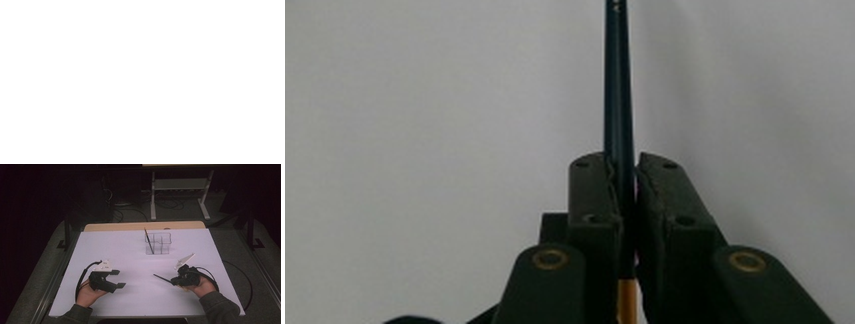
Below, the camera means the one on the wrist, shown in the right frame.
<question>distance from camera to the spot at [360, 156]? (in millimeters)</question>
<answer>Maybe 174 millimeters.</answer>
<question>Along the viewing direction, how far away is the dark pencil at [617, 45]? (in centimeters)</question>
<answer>Close to 10.4 centimeters.</answer>
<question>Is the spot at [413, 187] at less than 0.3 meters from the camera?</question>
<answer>yes</answer>
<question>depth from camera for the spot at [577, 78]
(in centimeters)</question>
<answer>Estimated at 16.6 centimeters.</answer>
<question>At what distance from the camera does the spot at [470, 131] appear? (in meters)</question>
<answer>I'd estimate 0.169 meters.</answer>
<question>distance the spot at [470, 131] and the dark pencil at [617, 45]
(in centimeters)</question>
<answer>Roughly 8.3 centimeters.</answer>
